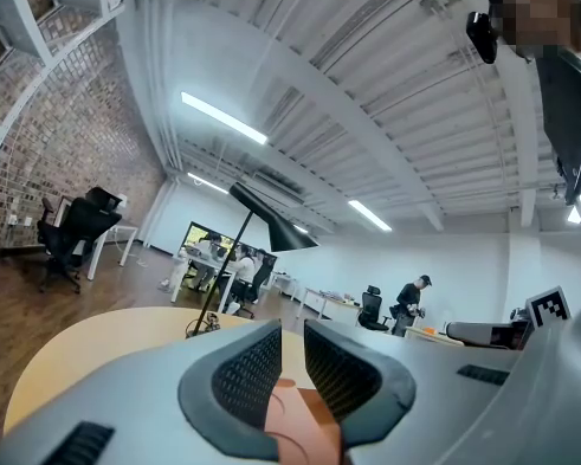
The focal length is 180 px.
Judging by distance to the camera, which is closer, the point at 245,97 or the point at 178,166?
the point at 245,97

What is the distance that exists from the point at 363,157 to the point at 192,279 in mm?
3807

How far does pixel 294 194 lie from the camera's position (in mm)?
4213

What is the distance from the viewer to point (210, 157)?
380.8 cm

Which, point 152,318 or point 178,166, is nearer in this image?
point 152,318

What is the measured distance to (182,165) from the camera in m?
4.295

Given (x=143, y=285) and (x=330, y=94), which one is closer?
(x=330, y=94)

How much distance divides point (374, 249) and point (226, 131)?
12.747 ft

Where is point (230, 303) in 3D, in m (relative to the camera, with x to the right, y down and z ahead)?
(-0.962, 1.135, 2.686)

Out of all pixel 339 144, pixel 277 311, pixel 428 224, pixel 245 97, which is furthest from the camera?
pixel 277 311

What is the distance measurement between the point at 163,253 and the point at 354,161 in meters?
5.377

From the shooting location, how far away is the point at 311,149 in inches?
106.44

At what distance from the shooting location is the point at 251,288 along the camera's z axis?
2.881 m

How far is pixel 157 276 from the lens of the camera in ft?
9.318

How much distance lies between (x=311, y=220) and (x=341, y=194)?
141.2 cm

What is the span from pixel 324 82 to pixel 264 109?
3.603ft

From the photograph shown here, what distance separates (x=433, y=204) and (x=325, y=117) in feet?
7.417

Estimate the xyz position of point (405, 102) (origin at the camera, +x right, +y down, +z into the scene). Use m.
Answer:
(1.159, -1.319, 1.355)

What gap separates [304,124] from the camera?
2268mm

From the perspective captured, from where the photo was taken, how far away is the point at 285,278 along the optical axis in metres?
5.128

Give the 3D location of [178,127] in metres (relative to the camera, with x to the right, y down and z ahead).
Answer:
(-2.311, -2.121, 2.974)

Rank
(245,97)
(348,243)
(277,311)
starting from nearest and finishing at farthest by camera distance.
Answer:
(245,97)
(277,311)
(348,243)

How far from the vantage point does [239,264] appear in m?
2.717
